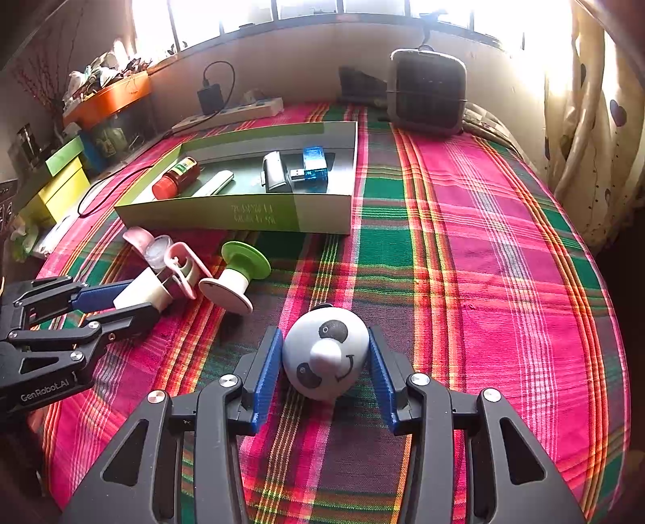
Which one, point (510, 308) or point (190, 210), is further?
point (190, 210)

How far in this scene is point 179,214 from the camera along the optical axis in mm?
182

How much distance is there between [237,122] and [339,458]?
1.735 ft

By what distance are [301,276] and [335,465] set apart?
0.364ft

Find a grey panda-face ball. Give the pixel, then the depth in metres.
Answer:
[327,359], 0.098 metres

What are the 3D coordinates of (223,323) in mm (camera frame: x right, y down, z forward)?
(-59, 32, 139)

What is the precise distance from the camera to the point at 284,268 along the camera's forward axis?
0.531 ft

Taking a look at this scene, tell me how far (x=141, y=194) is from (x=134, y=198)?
0.01 meters

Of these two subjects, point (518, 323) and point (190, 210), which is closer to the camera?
point (518, 323)

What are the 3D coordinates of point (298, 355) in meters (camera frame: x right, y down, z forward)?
(-0.010, 0.038, 0.106)

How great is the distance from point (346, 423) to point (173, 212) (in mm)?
199

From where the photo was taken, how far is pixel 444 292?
0.14m

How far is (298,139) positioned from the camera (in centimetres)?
25.8

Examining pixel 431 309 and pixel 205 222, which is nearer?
pixel 431 309

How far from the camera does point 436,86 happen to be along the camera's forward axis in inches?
9.54

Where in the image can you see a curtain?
(585, 120)

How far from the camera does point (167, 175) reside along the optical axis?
21.5 centimetres

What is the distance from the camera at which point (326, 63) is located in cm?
38.6

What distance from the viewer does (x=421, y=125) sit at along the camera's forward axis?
296mm
